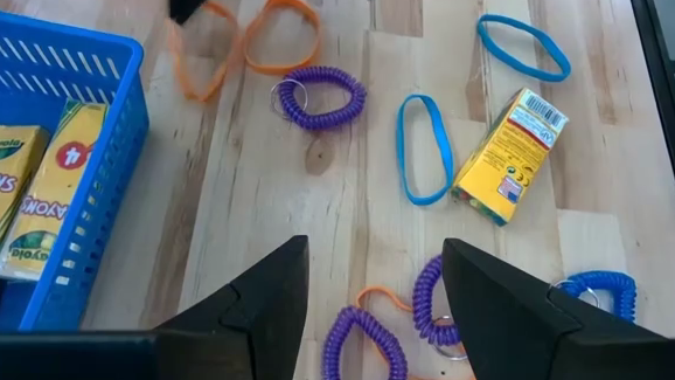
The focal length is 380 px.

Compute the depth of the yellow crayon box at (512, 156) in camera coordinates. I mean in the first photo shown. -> 0.234 metres
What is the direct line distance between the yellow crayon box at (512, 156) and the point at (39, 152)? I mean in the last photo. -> 0.270 metres
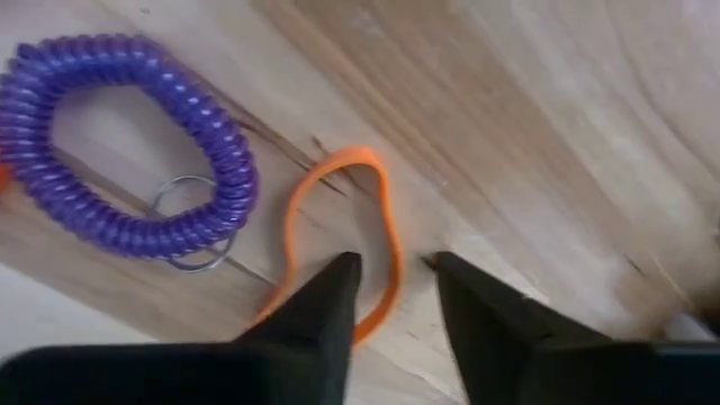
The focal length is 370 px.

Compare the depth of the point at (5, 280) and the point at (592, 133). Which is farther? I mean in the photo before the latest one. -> the point at (592, 133)
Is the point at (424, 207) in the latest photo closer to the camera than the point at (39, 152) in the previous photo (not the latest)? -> yes
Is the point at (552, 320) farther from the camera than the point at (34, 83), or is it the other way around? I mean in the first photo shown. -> the point at (34, 83)
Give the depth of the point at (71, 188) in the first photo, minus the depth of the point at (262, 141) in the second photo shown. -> 0.106 metres
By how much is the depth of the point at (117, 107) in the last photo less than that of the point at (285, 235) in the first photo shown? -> 0.142 metres
